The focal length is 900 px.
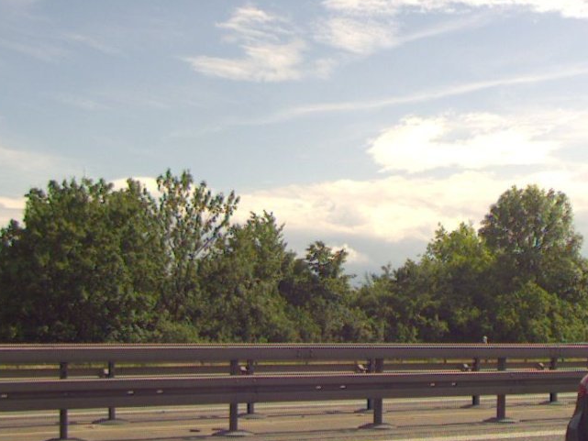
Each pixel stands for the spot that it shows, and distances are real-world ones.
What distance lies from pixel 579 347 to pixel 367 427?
6204 millimetres

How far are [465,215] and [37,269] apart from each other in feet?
105

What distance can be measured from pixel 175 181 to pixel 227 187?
229cm

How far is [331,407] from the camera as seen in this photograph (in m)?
13.1

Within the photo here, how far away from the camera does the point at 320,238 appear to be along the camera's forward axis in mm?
43147

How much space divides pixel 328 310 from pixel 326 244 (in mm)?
3578

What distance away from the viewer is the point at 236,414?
1186 centimetres

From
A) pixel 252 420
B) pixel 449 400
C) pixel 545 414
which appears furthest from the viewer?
pixel 449 400

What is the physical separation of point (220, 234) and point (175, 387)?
28.8 meters

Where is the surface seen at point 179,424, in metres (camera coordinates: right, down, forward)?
(-1.39, 2.38, 10.87)

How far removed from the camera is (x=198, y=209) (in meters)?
38.8

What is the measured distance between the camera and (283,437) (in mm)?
9502

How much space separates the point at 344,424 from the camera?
10.8 m

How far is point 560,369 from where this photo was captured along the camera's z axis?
4463mm

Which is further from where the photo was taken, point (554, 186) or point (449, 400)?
point (554, 186)

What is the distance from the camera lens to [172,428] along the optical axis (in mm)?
10160

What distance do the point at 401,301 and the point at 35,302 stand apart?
17.1m

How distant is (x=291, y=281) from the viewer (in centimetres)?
4216

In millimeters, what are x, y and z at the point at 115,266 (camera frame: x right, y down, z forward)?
(-6611, 1663, 33768)

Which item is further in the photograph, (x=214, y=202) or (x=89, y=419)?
(x=214, y=202)

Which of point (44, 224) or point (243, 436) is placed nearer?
point (243, 436)

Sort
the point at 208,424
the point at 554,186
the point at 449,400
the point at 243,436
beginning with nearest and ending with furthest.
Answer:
the point at 243,436 → the point at 208,424 → the point at 449,400 → the point at 554,186

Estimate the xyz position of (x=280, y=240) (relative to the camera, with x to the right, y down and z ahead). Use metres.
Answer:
(-0.78, 1.21, 53.72)
